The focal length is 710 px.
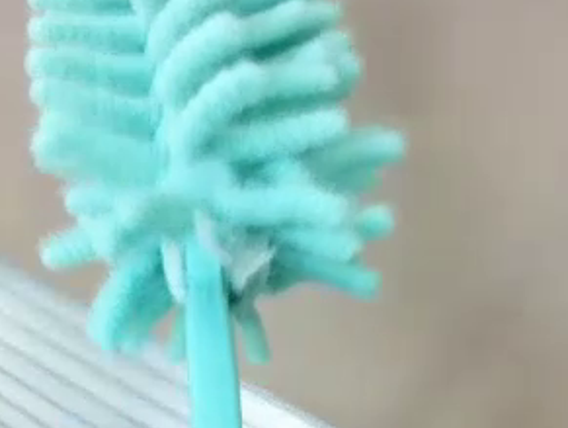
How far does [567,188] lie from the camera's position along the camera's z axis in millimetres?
477

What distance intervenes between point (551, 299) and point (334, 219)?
0.38m

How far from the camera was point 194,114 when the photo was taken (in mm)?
142

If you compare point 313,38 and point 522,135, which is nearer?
point 313,38

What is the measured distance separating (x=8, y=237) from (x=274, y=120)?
587mm

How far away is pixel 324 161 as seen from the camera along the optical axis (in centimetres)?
15.5

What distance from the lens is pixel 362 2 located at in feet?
1.78

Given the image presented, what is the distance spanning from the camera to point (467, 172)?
1.658 feet

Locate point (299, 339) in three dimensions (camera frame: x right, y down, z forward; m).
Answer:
(0.013, 0.097, 0.552)

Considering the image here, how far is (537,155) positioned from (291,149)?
0.38m

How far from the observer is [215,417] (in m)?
0.13

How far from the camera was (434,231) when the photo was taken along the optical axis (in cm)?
51.4

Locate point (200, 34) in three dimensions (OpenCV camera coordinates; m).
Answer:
(-0.016, -0.037, 0.142)

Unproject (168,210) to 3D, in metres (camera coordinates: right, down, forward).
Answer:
(-0.023, -0.001, 0.143)

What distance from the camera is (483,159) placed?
1.646 ft

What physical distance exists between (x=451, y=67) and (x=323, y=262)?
39.5 centimetres

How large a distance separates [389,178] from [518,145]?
0.326 ft

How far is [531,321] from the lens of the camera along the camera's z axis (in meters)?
0.48

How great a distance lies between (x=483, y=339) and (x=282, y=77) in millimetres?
396
